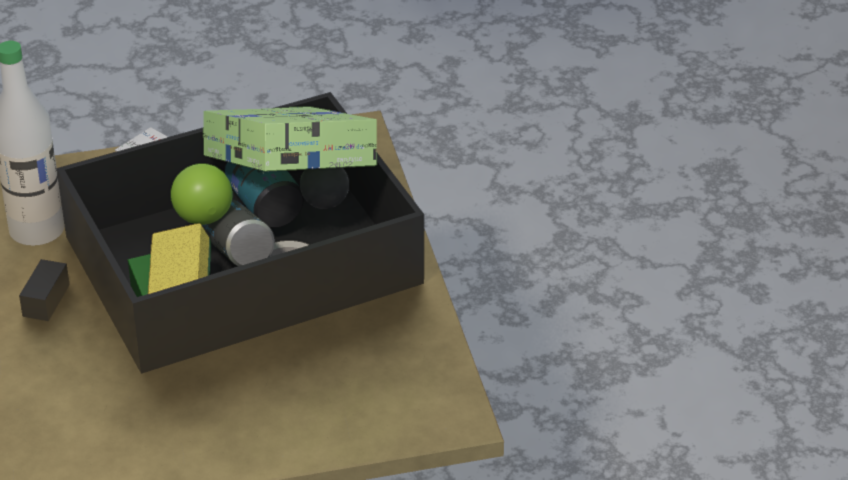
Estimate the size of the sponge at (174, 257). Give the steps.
Physical span ≈ 7.9 cm
Endpoints: (150, 263), (210, 250)
Apparent span = √((210 - 150)² + (263 - 250)²) = 61 px
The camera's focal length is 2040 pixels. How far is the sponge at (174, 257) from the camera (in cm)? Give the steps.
Depth = focal length · physical span / apparent span = 2040 · 7.9 / 61 = 264.2 cm
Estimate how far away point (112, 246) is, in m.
2.780
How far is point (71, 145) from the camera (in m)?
3.993
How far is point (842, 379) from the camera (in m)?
3.499
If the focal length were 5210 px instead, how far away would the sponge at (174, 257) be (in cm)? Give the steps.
Depth = focal length · physical span / apparent span = 5210 · 7.9 / 61 = 674.7 cm
